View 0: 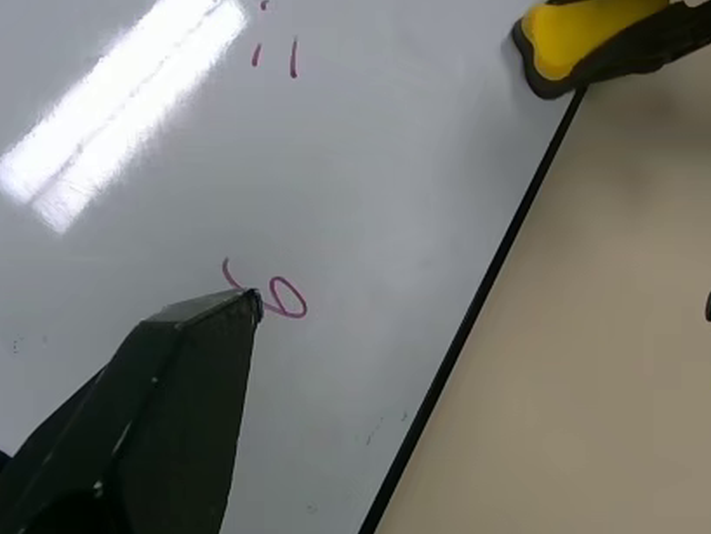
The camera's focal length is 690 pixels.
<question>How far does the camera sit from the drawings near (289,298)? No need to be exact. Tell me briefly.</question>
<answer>It's 0.20m away.</answer>
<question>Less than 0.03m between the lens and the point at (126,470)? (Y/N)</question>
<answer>N</answer>
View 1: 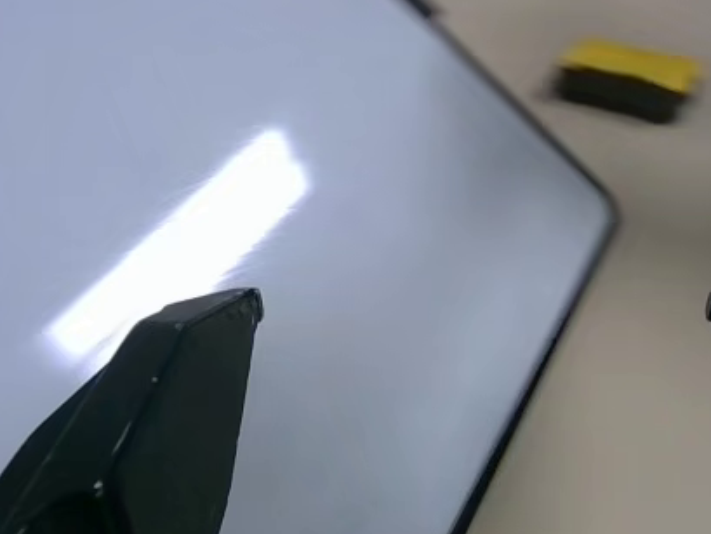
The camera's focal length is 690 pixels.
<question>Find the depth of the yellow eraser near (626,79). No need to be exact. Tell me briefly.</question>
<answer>Estimated at 0.33m.</answer>
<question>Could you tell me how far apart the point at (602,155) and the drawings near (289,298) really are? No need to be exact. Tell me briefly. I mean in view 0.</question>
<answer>About 0.15m apart.</answer>
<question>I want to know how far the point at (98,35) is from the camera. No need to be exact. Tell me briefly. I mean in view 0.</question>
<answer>About 0.19m from the camera.</answer>
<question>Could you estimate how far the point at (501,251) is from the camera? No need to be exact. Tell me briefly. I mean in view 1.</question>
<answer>Estimated at 0.23m.</answer>
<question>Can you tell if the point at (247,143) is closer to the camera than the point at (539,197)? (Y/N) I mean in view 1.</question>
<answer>Y</answer>
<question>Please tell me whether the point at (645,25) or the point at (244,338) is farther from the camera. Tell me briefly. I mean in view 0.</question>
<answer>Probably the point at (645,25).</answer>
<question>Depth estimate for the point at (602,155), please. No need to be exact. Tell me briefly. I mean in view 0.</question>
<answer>0.27m.</answer>
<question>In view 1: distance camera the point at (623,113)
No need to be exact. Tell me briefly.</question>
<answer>0.34m.</answer>
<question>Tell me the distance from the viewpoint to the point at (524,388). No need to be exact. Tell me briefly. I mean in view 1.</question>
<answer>The camera is 0.21m from the point at (524,388).</answer>
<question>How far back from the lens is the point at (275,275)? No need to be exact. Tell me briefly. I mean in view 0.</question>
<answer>Depth: 0.20m.</answer>
